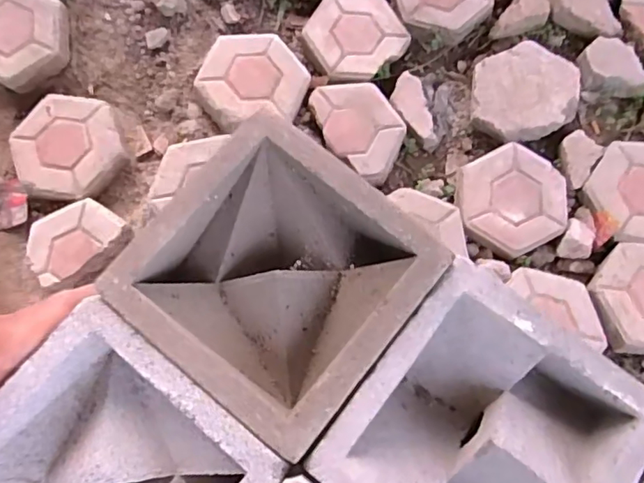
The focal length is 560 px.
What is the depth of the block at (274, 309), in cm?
44.8
